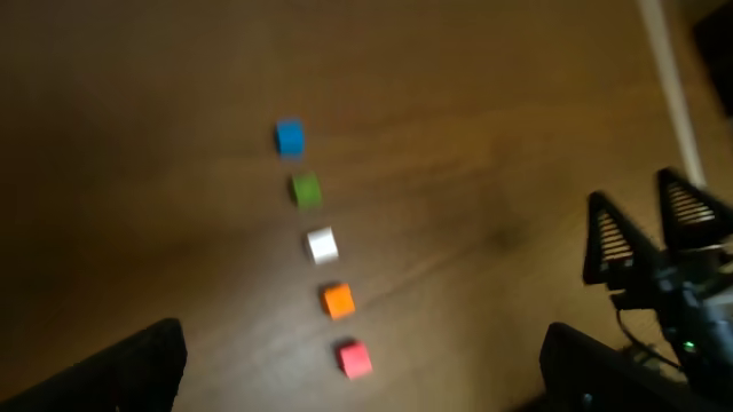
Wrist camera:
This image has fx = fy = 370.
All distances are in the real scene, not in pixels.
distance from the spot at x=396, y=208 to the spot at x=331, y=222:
8.5 centimetres
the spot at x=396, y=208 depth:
45.5 centimetres
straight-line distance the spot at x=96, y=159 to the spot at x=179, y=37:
16.5 centimetres
